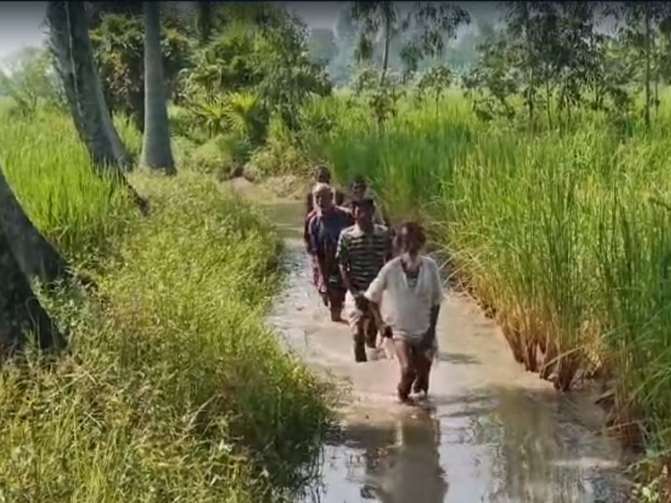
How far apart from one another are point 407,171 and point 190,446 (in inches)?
357

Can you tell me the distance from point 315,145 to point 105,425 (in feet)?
51.8

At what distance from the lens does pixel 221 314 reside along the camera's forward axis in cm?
628

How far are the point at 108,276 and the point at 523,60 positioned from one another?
13375 mm

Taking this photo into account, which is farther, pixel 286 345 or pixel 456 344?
pixel 456 344

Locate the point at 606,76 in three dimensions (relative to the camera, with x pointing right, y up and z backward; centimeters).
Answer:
(471, 305, -1932)

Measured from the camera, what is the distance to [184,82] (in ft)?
86.5

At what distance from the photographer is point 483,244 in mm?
9099

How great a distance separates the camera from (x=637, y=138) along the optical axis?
40.1 feet

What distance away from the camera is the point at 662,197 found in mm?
6932

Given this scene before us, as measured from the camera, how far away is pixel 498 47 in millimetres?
20287

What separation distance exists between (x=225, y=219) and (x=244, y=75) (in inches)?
538

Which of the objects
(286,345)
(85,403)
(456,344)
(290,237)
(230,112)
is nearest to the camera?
(85,403)

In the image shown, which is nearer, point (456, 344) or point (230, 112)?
point (456, 344)

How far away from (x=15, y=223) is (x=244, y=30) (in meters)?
17.9

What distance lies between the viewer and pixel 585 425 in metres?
6.67

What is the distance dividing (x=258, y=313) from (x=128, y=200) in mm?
3875

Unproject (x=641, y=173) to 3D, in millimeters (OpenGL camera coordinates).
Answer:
(2520, 642, -9142)

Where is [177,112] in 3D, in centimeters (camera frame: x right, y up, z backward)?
(-410, 361, -2887)

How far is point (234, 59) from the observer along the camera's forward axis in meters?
24.6

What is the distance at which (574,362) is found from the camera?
23.7 feet

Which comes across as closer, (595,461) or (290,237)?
(595,461)

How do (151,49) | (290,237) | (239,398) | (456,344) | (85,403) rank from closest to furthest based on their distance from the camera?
(85,403), (239,398), (456,344), (290,237), (151,49)
